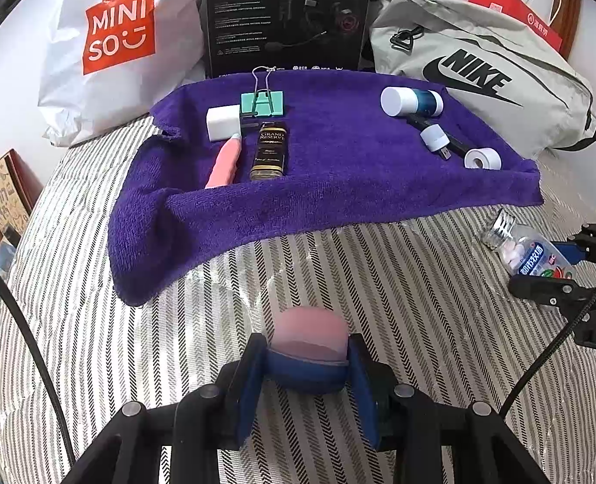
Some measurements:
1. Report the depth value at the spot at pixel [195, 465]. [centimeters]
4.2 centimeters
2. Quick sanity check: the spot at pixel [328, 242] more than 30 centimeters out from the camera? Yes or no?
No
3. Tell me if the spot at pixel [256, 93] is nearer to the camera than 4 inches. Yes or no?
No
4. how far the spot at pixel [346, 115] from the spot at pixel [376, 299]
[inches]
8.2 inches
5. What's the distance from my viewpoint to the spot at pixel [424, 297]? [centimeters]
14.1 centimeters
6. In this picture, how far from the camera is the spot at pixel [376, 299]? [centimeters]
13.9 centimeters
